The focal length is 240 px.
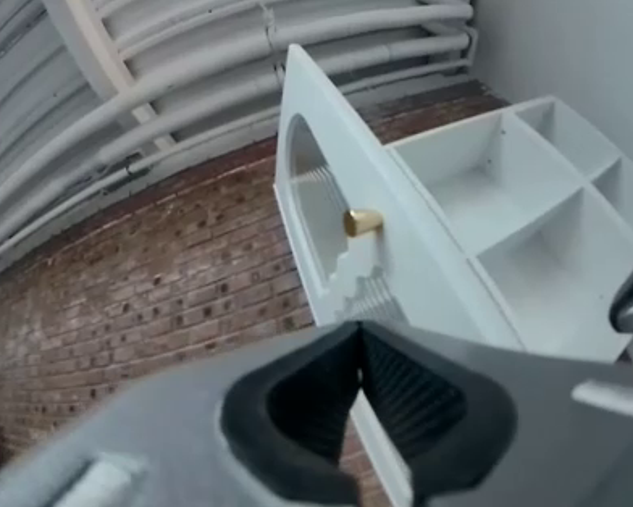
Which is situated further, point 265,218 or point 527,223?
point 265,218

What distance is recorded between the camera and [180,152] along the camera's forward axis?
3.355ft

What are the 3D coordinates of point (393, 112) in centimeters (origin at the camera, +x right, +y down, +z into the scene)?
(37.7, -69.8, 103.3)

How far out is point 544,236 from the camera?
557 millimetres

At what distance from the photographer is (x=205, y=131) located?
3.251 feet

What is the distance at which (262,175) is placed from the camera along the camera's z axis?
1.004m

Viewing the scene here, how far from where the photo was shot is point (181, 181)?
109.7 centimetres

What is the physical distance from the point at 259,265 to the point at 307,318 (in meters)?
0.245

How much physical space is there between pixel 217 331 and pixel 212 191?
1.955ft

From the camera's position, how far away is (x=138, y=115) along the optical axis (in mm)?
887

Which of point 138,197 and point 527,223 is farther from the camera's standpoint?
point 138,197

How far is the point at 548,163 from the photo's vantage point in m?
0.455

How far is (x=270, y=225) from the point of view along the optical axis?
0.886 meters

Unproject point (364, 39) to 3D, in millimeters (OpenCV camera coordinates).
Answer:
(230, -1129, 962)

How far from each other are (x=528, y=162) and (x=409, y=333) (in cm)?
76.3

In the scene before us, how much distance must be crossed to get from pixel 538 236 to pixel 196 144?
4.610 feet

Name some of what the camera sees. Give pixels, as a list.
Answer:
- door (338,230)

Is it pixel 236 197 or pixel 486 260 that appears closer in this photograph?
pixel 486 260
